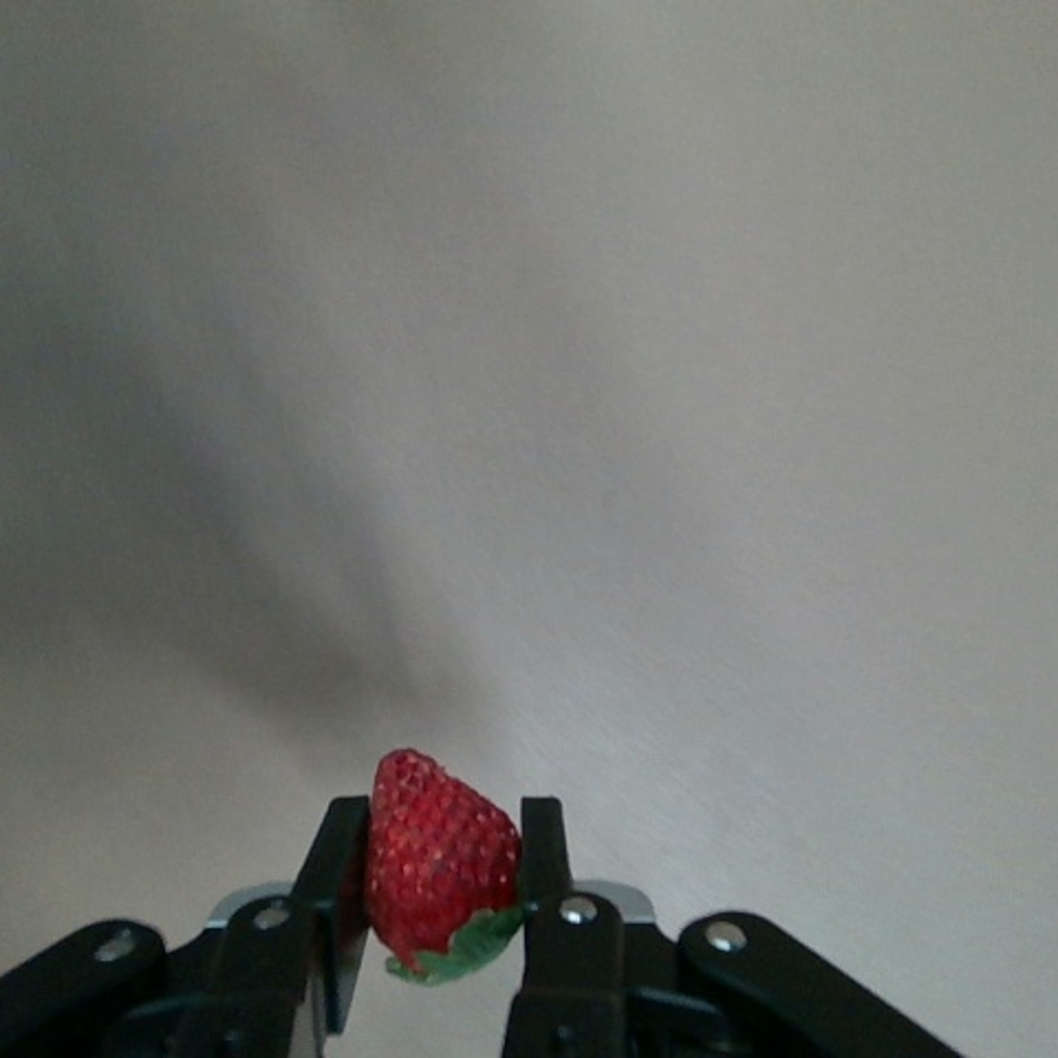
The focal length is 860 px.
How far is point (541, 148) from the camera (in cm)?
23.4
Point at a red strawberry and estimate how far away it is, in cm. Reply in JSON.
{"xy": [439, 867], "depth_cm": 14.3}
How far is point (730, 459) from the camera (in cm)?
23.4
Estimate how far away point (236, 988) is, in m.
0.098
